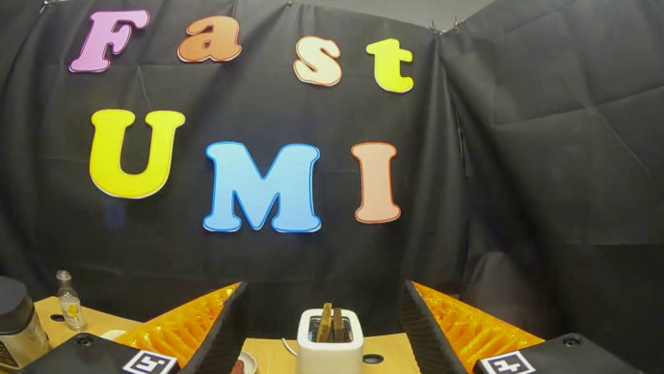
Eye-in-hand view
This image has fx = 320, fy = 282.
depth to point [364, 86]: 113 centimetres
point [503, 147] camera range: 88 centimetres
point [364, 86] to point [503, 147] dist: 58 centimetres
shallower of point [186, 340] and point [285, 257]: point [186, 340]
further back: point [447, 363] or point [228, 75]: point [228, 75]
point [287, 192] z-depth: 99 centimetres
